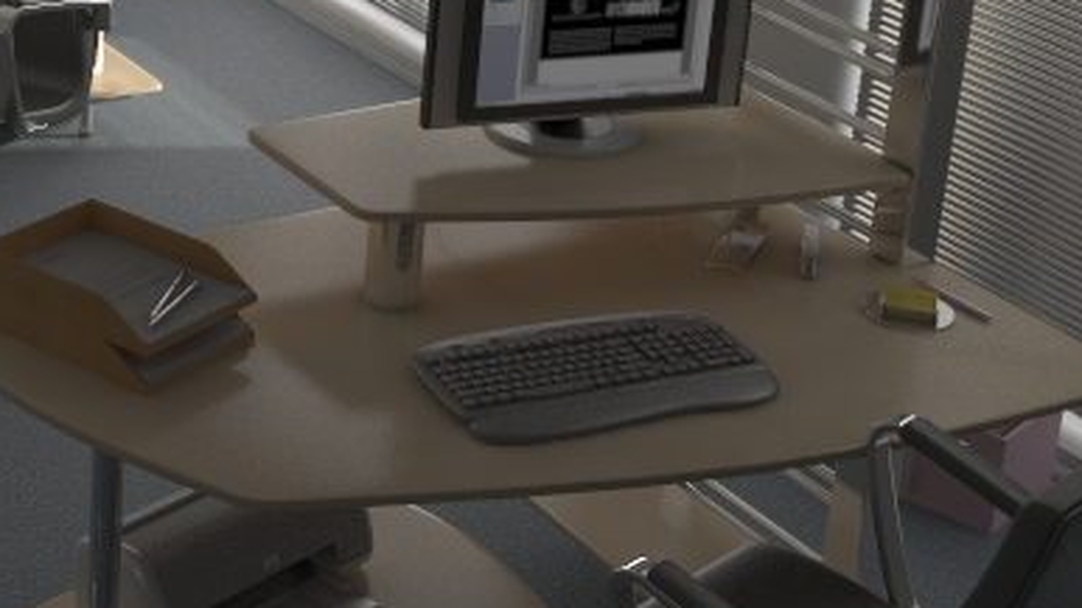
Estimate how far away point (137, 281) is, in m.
3.371
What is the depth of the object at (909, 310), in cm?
361.4
